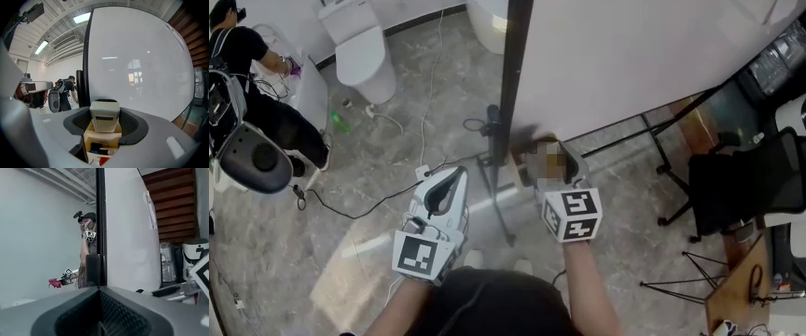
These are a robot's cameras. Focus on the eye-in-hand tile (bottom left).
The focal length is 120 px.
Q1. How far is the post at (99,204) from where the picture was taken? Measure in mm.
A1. 222 mm

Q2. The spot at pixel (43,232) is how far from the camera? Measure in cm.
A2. 189.2 cm

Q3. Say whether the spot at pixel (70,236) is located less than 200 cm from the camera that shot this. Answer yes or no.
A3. No

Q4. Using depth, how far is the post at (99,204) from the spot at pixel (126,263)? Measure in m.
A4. 0.180 m

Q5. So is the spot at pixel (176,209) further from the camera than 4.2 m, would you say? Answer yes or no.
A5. No

